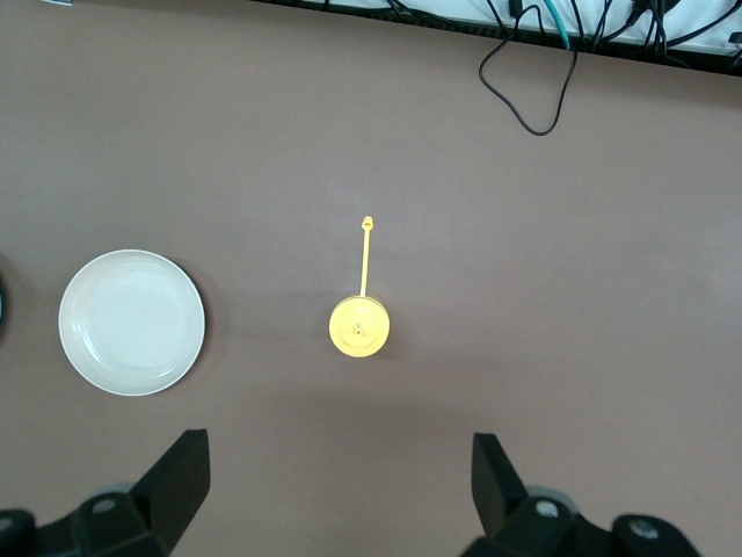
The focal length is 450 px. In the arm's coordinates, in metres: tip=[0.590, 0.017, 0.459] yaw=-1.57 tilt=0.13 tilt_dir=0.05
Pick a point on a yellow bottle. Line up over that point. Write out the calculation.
Yellow bottle: at (357, 326)
Where the gripper would land: (362, 342)
Error right in the picture ≈ -0.005 m
Error up in the picture ≈ 0.017 m
Picture right, in the arm's axes = (cos(yaw), sin(yaw)) = (cos(-1.57), sin(-1.57)) = (0.001, -1.000)
Picture up, in the arm's axes = (-sin(yaw), cos(yaw)) = (1.000, 0.001)
Move = error right * picture right + error up * picture up = -0.005 * (0.001, -1.000) + 0.017 * (1.000, 0.001) = (0.017, 0.005) m
Goal = tip + move = (0.590, 0.017) + (0.017, 0.005) = (0.607, 0.022) m
Distance to move = sqrt(0.017^2 + 0.005^2) = 0.018 m
Lined up already (within 0.02 m)? 0.018 < 0.02, so yes
